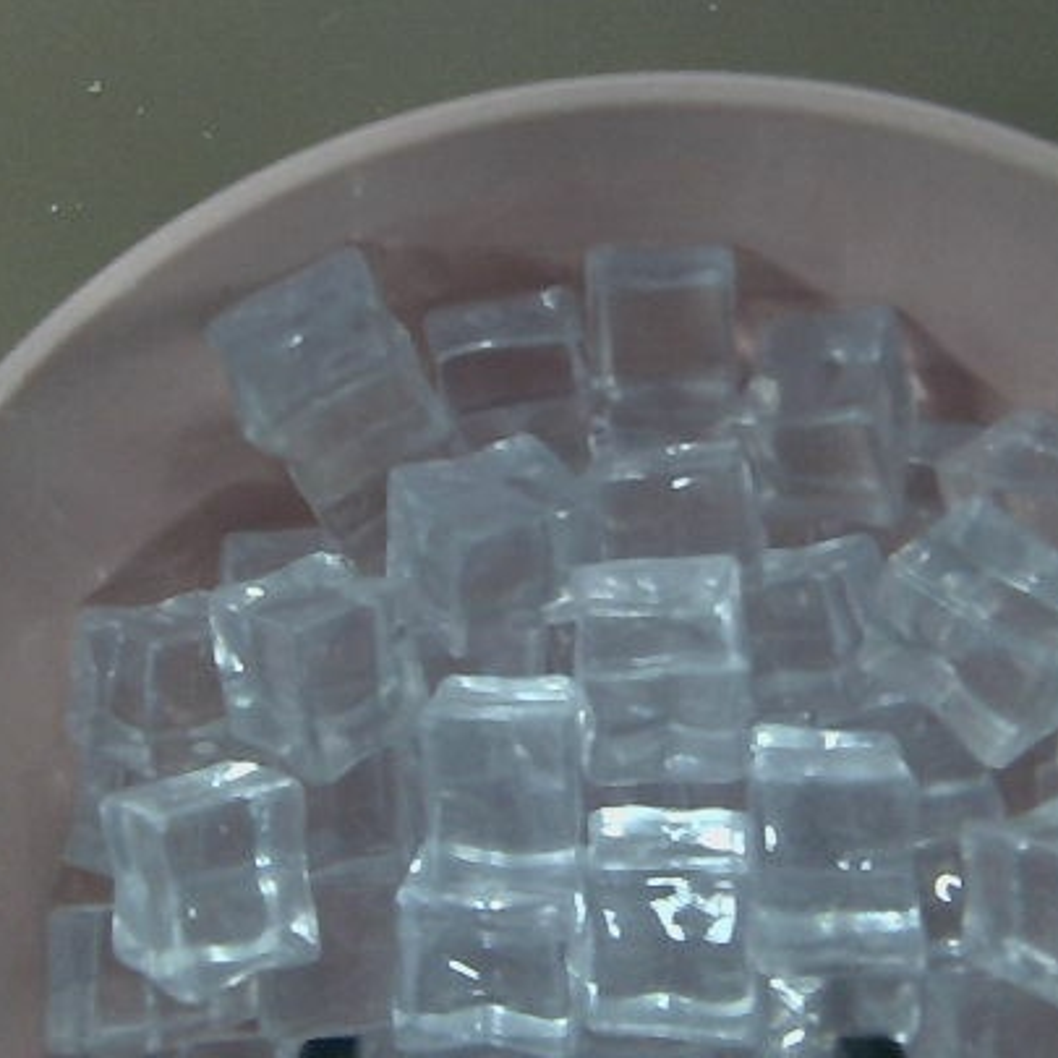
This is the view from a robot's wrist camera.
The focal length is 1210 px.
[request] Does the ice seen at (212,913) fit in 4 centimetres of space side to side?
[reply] yep
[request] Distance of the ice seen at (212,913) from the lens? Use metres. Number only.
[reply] 0.161
